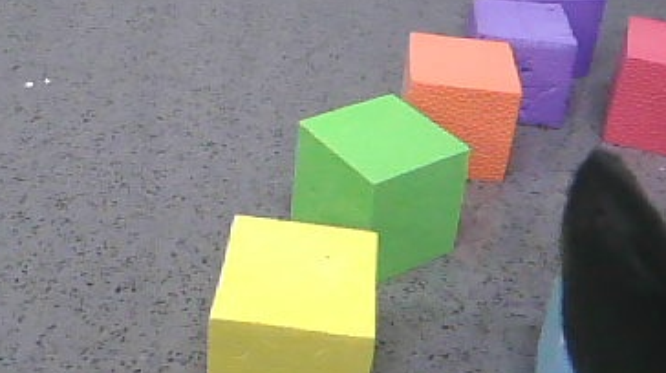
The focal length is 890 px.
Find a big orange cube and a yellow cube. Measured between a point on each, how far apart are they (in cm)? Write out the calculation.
Big orange cube: pixel (463, 83), depth ≈ 48.7 cm
Yellow cube: pixel (293, 315), depth ≈ 32.4 cm
Gap in the image plane ≈ 12.6 cm
Depth gap = 48.7 − 32.4 = 16.3 cm
Distance = √(gap in the image plane² + depth gap²) = √(12.6² + 16.3²) = 20.6 cm
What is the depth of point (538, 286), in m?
0.437
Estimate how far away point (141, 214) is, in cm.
46.9
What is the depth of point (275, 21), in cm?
68.7
